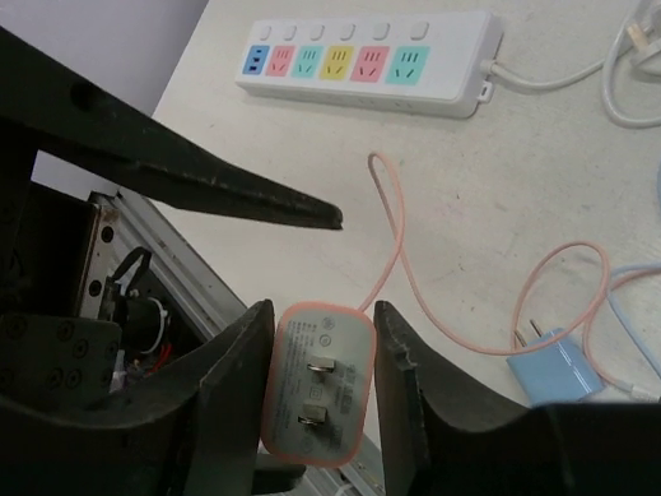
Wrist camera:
Perspective aside, which is smaller, the pink plug or the power strip?
1: the pink plug
2: the power strip
1
To head to the pink plug, should the power strip move down or up in the image?
1: up
2: down
2
camera-relative depth of the pink plug versus the power strip: closer or farther?
1: closer
2: farther
1
